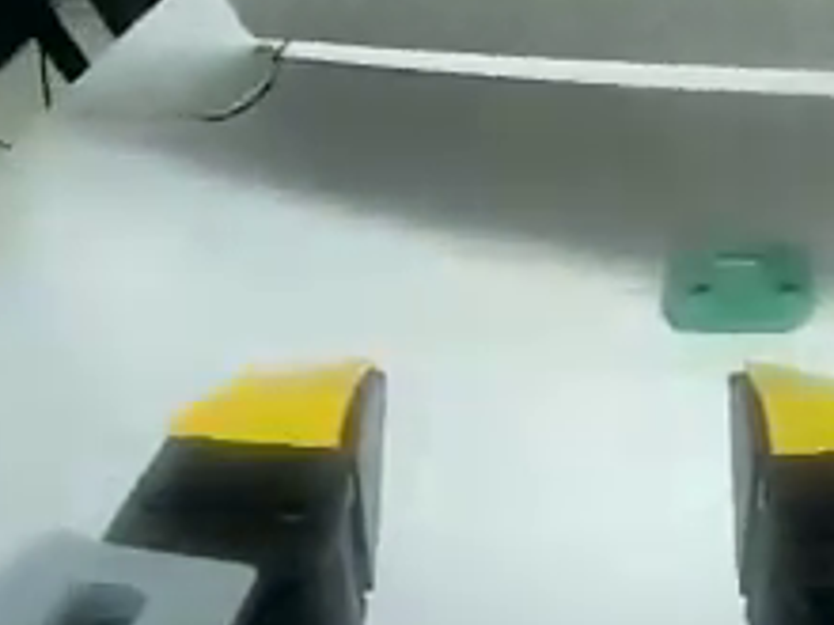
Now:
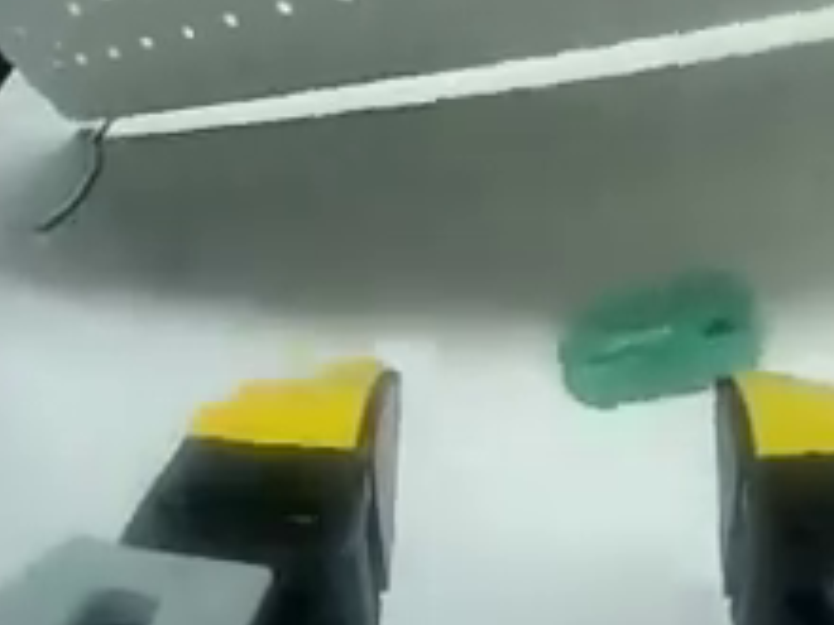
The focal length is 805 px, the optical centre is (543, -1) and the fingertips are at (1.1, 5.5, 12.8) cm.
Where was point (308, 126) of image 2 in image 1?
[470, 81]
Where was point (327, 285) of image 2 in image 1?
[469, 208]
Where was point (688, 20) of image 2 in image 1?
[806, 59]
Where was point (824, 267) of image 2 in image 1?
out of view
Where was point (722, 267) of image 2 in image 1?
[795, 244]
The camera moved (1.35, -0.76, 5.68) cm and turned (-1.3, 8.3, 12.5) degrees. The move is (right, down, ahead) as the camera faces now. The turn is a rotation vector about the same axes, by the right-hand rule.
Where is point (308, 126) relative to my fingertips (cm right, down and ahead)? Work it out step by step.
In image 1: (470, 81)
Lens distortion: too large to triangulate
Depth by eye ≈ 28.5 cm
Right of the camera ≈ -8.7 cm
Down from the camera ≈ 4.7 cm
From the fingertips = (right, down, depth) − fingertips = (-8.7, 4.7, 28.5) − (1.1, 5.5, 12.8) = (-9.8, -0.8, 15.7) cm
Would the fingertips close on that exact spot? no
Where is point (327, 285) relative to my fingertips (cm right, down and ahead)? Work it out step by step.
In image 1: (469, 208)
Lens distortion: too large to triangulate
Depth by eye ≈ 22.2 cm
Right of the camera ≈ -6.4 cm
Down from the camera ≈ 8.5 cm
From the fingertips = (right, down, depth) − fingertips = (-6.4, 8.5, 22.2) − (1.1, 5.5, 12.8) = (-7.5, 3.0, 9.4) cm
Would the fingertips close on that exact spot? no
